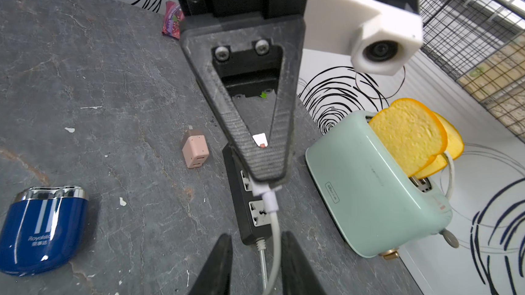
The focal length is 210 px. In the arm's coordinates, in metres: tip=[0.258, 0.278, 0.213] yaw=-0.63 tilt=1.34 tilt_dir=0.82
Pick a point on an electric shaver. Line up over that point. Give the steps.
Electric shaver: at (41, 228)
Going straight down, the gripper lands: below the image
Gap right in the image: about -0.127 m
Gap up in the image: about 0.039 m
Image right, in the arm's axes = (cos(yaw), sin(yaw)) = (cos(-0.63), sin(-0.63)) = (0.808, -0.589)
Image up, in the arm's axes = (-sin(yaw), cos(yaw)) = (0.589, 0.808)
Move = gap right * image right + gap up * image up = -0.127 * (0.808, -0.589) + 0.039 * (0.589, 0.808) = (-0.080, 0.106) m
Goal = tip + move = (0.258, 0.278) + (-0.080, 0.106) = (0.178, 0.384) m
Length of the move = sqrt((-0.080)^2 + 0.106^2) = 0.133 m
Lined up before moving (within 0.02 m)? 0.133 >= 0.02, so no
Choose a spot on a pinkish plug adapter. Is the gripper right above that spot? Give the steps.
Pinkish plug adapter: at (195, 150)
Going straight down, the gripper lands: below the image
Gap right in the image: about -0.020 m
Gap up in the image: about 0.166 m
Image right, in the arm's axes = (cos(yaw), sin(yaw)) = (cos(-0.63), sin(-0.63)) = (0.808, -0.589)
Image up, in the arm's axes = (-sin(yaw), cos(yaw)) = (0.589, 0.808)
Move = gap right * image right + gap up * image up = -0.020 * (0.808, -0.589) + 0.166 * (0.589, 0.808) = (0.082, 0.146) m
Goal = tip + move = (0.258, 0.278) + (0.082, 0.146) = (0.340, 0.424) m
Length of the move = sqrt(0.082^2 + 0.146^2) = 0.167 m
Lined up (within 0.02 m)? 0.167 >= 0.02, so no
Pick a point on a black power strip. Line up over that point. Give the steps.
Black power strip: at (250, 205)
Going straight down, the gripper lands: below the image
Gap right in the image: about 0.082 m
Gap up in the image: about 0.118 m
Image right, in the arm's axes = (cos(yaw), sin(yaw)) = (cos(-0.63), sin(-0.63)) = (0.808, -0.589)
Image up, in the arm's axes = (-sin(yaw), cos(yaw)) = (0.589, 0.808)
Move = gap right * image right + gap up * image up = 0.082 * (0.808, -0.589) + 0.118 * (0.589, 0.808) = (0.136, 0.047) m
Goal = tip + move = (0.258, 0.278) + (0.136, 0.047) = (0.394, 0.325) m
Length of the move = sqrt(0.136^2 + 0.047^2) = 0.144 m
Lined up before moving (within 0.02 m)? 0.144 >= 0.02, so no
